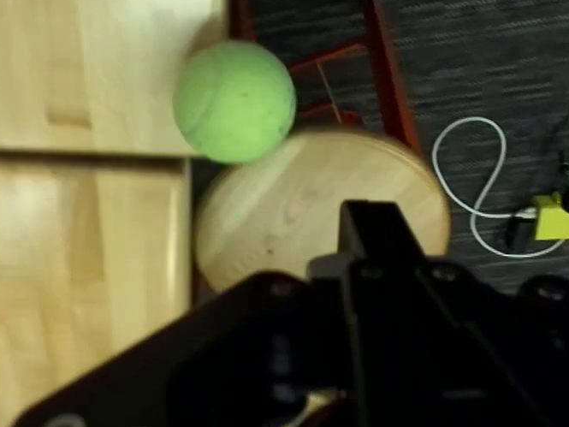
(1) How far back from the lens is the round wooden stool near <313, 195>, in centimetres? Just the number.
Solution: 73.3
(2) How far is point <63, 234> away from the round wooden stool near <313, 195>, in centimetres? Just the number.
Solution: 34.5
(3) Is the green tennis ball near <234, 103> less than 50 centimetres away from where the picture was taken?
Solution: yep
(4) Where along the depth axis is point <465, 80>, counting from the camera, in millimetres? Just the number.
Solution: 1456
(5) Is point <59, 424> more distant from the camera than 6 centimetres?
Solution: yep
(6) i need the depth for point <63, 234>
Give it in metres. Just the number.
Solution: 0.449
